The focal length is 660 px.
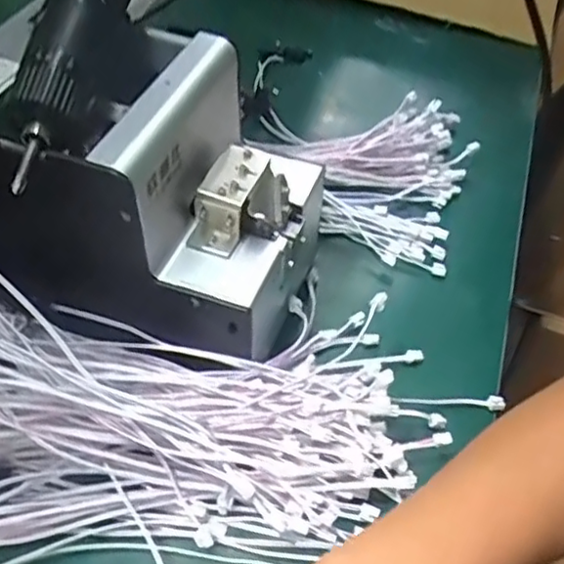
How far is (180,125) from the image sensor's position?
0.34 m

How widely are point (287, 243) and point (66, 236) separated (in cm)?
11.5

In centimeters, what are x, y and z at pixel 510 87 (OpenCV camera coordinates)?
(22.8, -19.2, 66.3)

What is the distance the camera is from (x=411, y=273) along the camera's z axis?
0.46 m

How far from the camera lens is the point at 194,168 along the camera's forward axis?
0.37 metres

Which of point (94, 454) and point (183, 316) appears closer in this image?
point (94, 454)

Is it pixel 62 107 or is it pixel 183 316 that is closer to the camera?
pixel 62 107

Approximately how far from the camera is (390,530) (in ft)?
0.90

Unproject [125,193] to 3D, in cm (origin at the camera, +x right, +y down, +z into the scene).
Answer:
(-6.9, -3.9, 30.1)

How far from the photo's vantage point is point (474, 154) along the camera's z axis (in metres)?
0.53

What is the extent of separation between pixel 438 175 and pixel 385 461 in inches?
10.08

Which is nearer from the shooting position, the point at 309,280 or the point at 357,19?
the point at 309,280

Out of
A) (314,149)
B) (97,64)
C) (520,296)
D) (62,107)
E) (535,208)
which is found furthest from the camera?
(520,296)

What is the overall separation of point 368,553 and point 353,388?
110 mm

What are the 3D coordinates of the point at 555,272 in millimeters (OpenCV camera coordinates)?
(345, -12, 817)

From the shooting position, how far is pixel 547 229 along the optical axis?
30.64 inches

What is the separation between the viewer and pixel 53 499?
324mm

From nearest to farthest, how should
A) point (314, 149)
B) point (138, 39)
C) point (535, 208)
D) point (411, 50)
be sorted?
point (138, 39), point (314, 149), point (411, 50), point (535, 208)

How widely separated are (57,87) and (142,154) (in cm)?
4.6

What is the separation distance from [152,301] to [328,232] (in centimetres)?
16.9

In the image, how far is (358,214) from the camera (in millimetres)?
482

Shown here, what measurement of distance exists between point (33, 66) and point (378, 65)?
1.489 ft

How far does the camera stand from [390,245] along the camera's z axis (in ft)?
1.54
